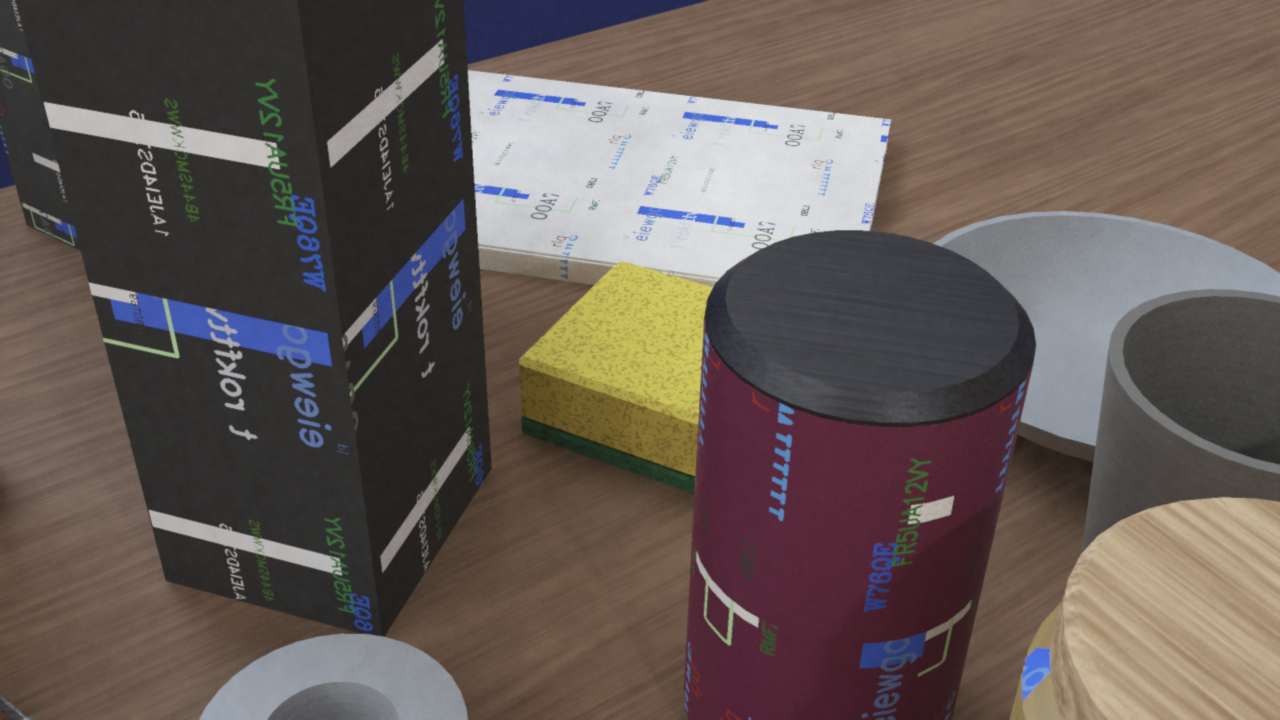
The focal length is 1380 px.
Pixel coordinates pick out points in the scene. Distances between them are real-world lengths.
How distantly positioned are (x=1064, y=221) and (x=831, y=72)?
0.195 metres

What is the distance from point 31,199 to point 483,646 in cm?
27.8

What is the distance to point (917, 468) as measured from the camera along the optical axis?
258 millimetres

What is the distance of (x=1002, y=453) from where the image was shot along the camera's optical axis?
0.889 feet

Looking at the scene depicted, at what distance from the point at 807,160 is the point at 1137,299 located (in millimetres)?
145

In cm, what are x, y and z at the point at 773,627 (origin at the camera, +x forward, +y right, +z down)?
(28.9, 2.8, 5.6)

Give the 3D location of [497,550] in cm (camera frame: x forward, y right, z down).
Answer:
(39.1, -4.0, 5.4)

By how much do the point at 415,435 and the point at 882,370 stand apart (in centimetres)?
14.4

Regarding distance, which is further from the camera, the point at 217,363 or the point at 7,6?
the point at 7,6

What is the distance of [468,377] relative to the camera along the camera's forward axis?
0.384m

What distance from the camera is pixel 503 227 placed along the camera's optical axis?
0.516 m

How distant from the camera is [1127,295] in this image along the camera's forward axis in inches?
19.18

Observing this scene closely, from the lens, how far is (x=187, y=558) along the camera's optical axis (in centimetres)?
36.9

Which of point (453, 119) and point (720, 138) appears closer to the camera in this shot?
point (453, 119)

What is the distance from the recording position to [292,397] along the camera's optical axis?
0.321m

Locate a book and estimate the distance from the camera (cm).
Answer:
[657, 177], 54.9 cm

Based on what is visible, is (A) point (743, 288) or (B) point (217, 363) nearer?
(A) point (743, 288)

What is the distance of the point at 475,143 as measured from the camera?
57.0 cm
